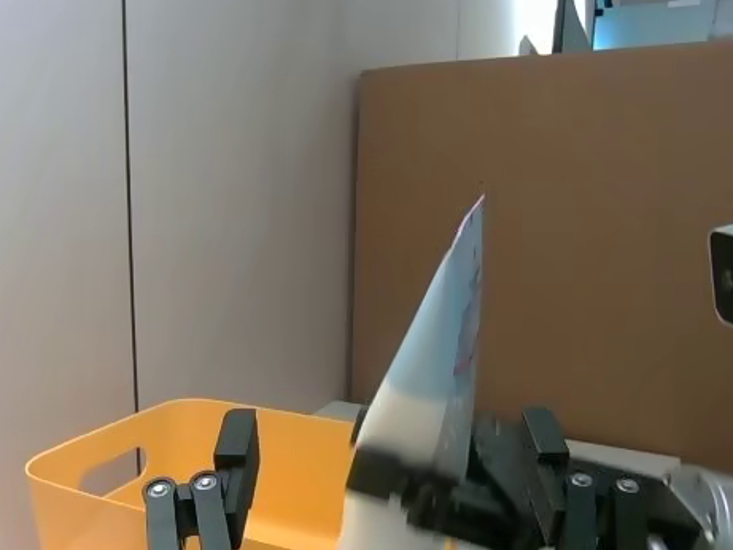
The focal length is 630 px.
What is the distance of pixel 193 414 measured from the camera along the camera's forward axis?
600 mm

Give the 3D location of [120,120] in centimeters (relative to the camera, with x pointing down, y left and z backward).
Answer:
(-13.6, 21.6, -55.6)

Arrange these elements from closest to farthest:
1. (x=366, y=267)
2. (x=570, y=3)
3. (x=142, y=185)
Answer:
(x=142, y=185) < (x=366, y=267) < (x=570, y=3)

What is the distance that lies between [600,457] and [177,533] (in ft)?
2.512

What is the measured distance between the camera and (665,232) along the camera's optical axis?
0.792 m

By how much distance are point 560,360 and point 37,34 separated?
27.87 inches

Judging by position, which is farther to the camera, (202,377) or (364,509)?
(202,377)

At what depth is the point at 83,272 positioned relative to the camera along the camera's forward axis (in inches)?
20.94

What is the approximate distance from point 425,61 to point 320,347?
604mm

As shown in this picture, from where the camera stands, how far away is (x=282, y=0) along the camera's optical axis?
76.4 centimetres

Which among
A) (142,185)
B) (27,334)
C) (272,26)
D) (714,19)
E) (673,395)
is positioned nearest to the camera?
(27,334)

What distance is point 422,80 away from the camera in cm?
91.3

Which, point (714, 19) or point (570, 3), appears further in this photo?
point (714, 19)

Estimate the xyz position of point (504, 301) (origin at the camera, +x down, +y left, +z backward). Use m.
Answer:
(0.038, -0.196, -0.887)

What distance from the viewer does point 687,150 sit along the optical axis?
0.774 meters

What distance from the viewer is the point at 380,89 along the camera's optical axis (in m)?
0.940

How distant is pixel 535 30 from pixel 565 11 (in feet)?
0.698

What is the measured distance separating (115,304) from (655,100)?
0.672 m

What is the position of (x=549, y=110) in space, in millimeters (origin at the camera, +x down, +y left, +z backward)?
(-218, -243, -842)

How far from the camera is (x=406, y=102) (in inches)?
36.42

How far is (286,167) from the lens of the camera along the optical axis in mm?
804

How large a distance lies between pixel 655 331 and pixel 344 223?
0.462m

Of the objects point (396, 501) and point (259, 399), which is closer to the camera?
point (396, 501)
